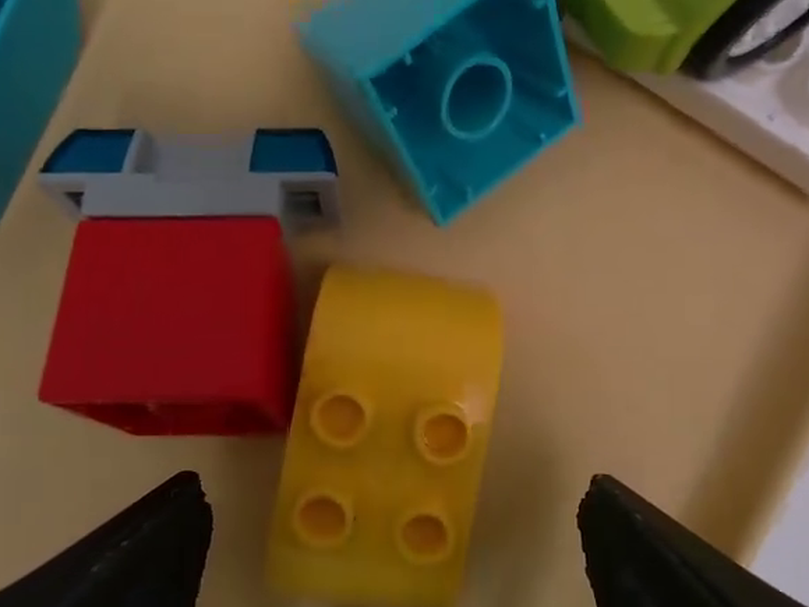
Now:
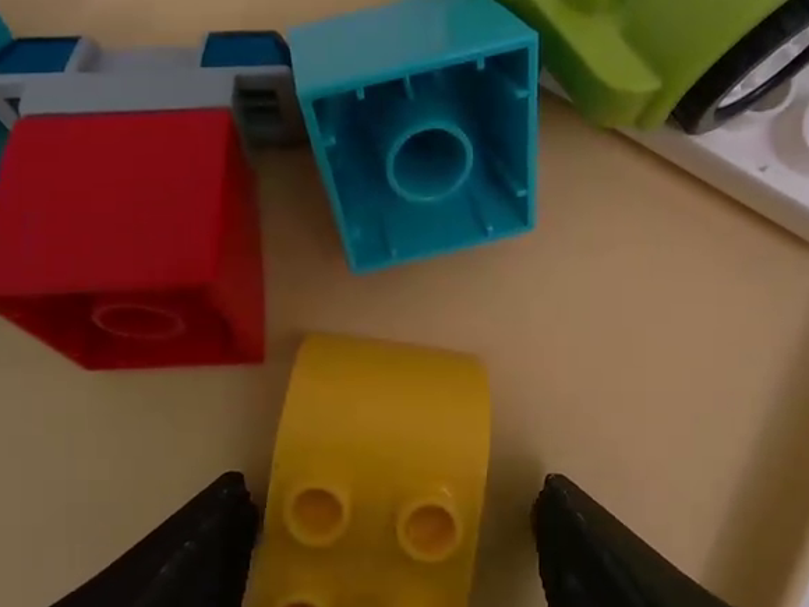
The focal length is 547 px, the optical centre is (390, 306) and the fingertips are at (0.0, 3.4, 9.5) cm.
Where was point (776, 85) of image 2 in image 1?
[787, 38]
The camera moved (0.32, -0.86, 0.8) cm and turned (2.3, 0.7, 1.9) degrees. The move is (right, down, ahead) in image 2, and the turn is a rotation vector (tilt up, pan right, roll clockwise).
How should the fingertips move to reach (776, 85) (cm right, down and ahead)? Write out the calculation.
Match in image 1: (787, 38)
Lens distortion: small
Without the rotation = (787, 38) rotated by (-2.3, -0.7, -1.9) degrees = (761, 54)
Shift in y = 54 − 85 = -31 px
Pixels from centre = 54 − 306 = -252 px
Depth = (focal length × move down − pixels from centre × move ahead) ÷ shift = (547 × (-0.86) − (-252) × 0.8) ÷ (-31) = (-470.42 − (-201.6)) ÷ (-31) = -268.82 ÷ (-31) = 8.7 cm
Right of the camera = (x − centre x) × depth ÷ focal length = (776 − 390) × 8.7 ÷ 547 = 6.1 cm
Down from the camera = (y − centre y) × depth ÷ focal length = (85 − 306) × 8.7 ÷ 547 = -3.5 cm
Offset = (right, down, depth) − fingertips = (6.1, -3.5, 8.7) − (0.0, 3.4, 9.5) = (6.1, -6.9, -0.8) cm
Between the fingers? no
